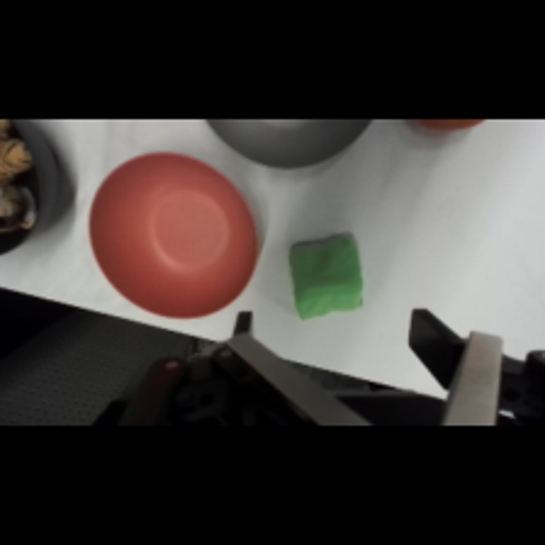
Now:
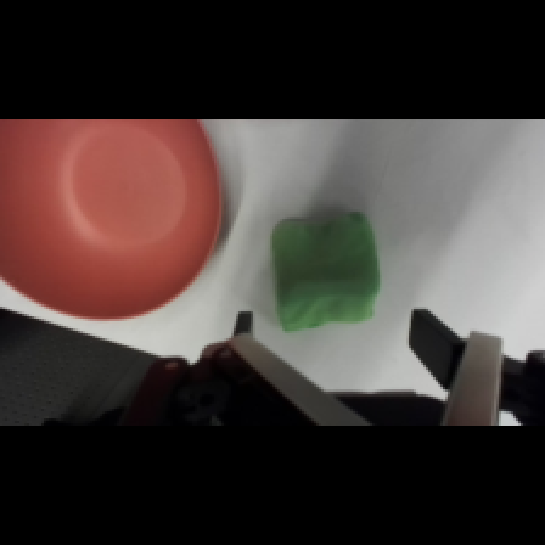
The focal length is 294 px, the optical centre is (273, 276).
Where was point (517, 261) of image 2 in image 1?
[461, 260]
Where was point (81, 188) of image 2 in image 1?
[160, 233]
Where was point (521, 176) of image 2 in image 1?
[457, 202]
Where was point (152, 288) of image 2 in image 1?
[213, 296]
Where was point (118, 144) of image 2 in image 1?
[183, 203]
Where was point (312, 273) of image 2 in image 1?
[317, 280]
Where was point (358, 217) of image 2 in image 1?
[346, 241]
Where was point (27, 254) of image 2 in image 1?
[134, 280]
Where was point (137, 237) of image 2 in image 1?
[198, 262]
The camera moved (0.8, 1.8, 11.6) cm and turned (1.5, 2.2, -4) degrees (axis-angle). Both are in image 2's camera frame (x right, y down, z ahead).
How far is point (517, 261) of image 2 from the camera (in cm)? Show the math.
Match in image 1: (461, 260)
Lens distortion: small
Corrected for the turn = (461, 260) rotated by (-1.5, -2.2, 4) degrees = (446, 280)
Disparity in x = 446 − 517 = -71 px
Pixels from centre = 446 − 273 = 173 px
Depth = (focal length × move right − pixels from centre × move ahead) / disparity = (294 × 0.8 − 173 × 11.6) / (-71) = (235.2 − 2006.8) / (-71) = -1771.6 / (-71) = 25.0 cm
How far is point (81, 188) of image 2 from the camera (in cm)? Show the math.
Match in image 1: (160, 233)
Lens distortion: small
Corrected for the turn = (160, 233) rotated by (-1.5, -2.2, 4) degrees = (150, 232)
Disparity in x = 150 − 81 = 69 px
Pixels from centre = 150 − 273 = -123 px
Depth = (focal length × move right − pixels from centre × move ahead) / disparity = (294 × 0.8 − (-123) × 11.6) / 69 = (235.2 − (-1426.8)) / 69 = 1662 / 69 = 24.1 cm
